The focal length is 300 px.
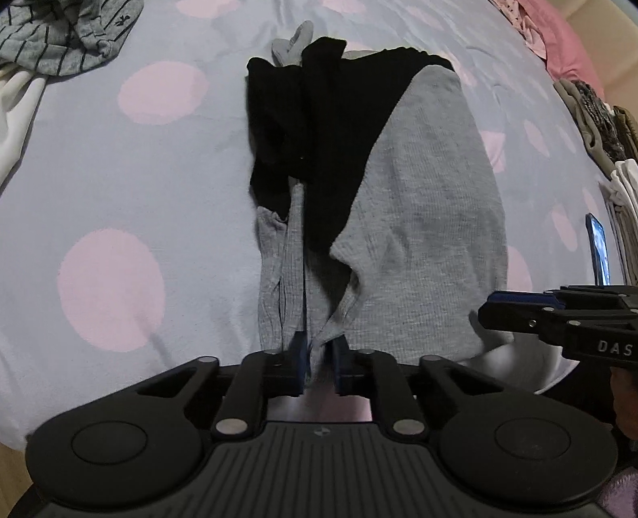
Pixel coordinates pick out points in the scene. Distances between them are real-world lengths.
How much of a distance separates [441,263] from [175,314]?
166 mm

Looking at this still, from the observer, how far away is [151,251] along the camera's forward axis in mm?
156

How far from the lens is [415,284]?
0.182 metres

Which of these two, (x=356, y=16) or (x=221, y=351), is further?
(x=356, y=16)

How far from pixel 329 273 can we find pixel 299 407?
0.079m

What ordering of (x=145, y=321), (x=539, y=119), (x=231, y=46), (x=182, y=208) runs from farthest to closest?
1. (x=539, y=119)
2. (x=231, y=46)
3. (x=182, y=208)
4. (x=145, y=321)

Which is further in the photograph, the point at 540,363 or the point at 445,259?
the point at 540,363

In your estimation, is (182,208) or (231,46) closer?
(182,208)

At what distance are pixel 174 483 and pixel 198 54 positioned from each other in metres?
0.276

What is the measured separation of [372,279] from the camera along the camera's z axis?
16.8cm

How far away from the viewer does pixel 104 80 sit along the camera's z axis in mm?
166

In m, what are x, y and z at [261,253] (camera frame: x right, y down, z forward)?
(-0.034, -0.003, 0.176)

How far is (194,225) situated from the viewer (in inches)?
6.58

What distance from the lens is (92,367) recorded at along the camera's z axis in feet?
0.419

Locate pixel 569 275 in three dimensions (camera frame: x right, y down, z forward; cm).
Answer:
(32.2, 1.9, 29.0)

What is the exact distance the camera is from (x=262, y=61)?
0.198 m

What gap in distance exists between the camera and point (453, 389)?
7.0 cm

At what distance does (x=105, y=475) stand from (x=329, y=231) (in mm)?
149

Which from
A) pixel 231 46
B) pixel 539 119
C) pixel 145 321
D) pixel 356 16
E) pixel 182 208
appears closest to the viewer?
pixel 145 321

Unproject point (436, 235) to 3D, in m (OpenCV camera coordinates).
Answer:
(0.076, -0.015, 0.186)

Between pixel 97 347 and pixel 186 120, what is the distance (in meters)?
0.157

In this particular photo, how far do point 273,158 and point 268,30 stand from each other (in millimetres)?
170

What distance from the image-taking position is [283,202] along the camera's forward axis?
6.96 inches
